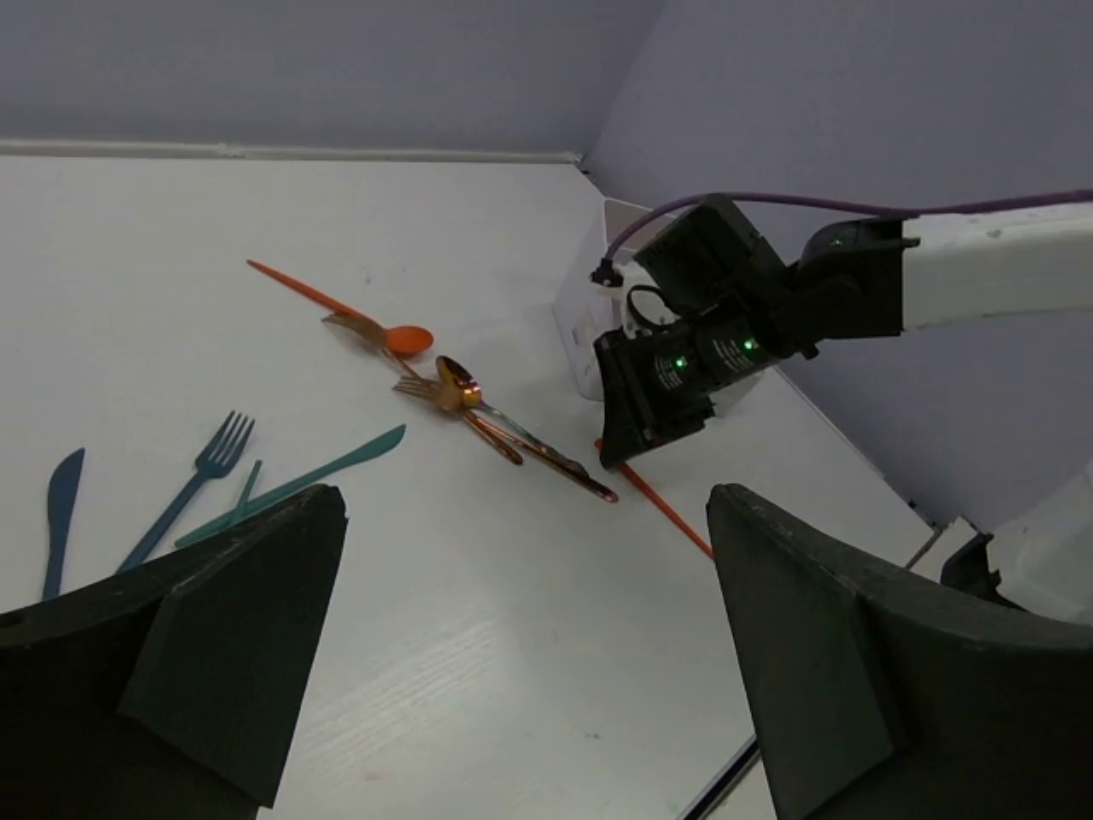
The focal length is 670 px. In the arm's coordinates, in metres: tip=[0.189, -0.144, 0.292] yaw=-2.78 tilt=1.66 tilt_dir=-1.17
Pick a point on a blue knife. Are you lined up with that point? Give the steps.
Blue knife: at (65, 477)
Where the gripper would land, going straight down: (314, 817)
Gap right in the image ~ -0.185 m
Gap up in the image ~ 0.160 m
Image right, in the arm's axes = (cos(yaw), sin(yaw)) = (cos(-2.78), sin(-2.78)) = (-0.935, -0.354)
Image up, in the arm's axes = (-sin(yaw), cos(yaw)) = (0.354, -0.935)
Move = gap right * image right + gap up * image up = -0.185 * (-0.935, -0.354) + 0.160 * (0.354, -0.935) = (0.230, -0.084) m
Goal = tip + move = (0.189, -0.144) + (0.230, -0.084) = (0.419, -0.228) m
Length of the move = sqrt(0.230**2 + (-0.084)**2) = 0.245 m
Lined up (within 0.02 m)? 0.245 >= 0.02, so no
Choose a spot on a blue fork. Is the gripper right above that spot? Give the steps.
Blue fork: at (222, 453)
Where the gripper would land, going straight down: (314, 817)
Gap right in the image ~ -0.111 m
Gap up in the image ~ 0.204 m
Image right, in the arm's axes = (cos(yaw), sin(yaw)) = (cos(-2.78), sin(-2.78)) = (-0.935, -0.354)
Image up, in the arm's axes = (-sin(yaw), cos(yaw)) = (0.354, -0.935)
Move = gap right * image right + gap up * image up = -0.111 * (-0.935, -0.354) + 0.204 * (0.354, -0.935) = (0.176, -0.151) m
Goal = tip + move = (0.189, -0.144) + (0.176, -0.151) = (0.365, -0.295) m
Length of the move = sqrt(0.176**2 + (-0.151)**2) = 0.232 m
Lined up (within 0.02 m)? 0.232 >= 0.02, so no
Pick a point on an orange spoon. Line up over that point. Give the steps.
Orange spoon: at (407, 340)
Where the gripper would land, going straight down: (314, 817)
Gap right in the image ~ -0.011 m (measured parallel to the ground, though from here the point appears right of the landing spot)
Gap up in the image ~ 0.359 m
Image right, in the arm's axes = (cos(yaw), sin(yaw)) = (cos(-2.78), sin(-2.78)) = (-0.935, -0.354)
Image up, in the arm's axes = (-sin(yaw), cos(yaw)) = (0.354, -0.935)
Move = gap right * image right + gap up * image up = -0.011 * (-0.935, -0.354) + 0.359 * (0.354, -0.935) = (0.137, -0.332) m
Goal = tip + move = (0.189, -0.144) + (0.137, -0.332) = (0.326, -0.476) m
Length of the move = sqrt(0.137**2 + (-0.332)**2) = 0.359 m
Lined up before moving (within 0.02 m)? 0.359 >= 0.02, so no
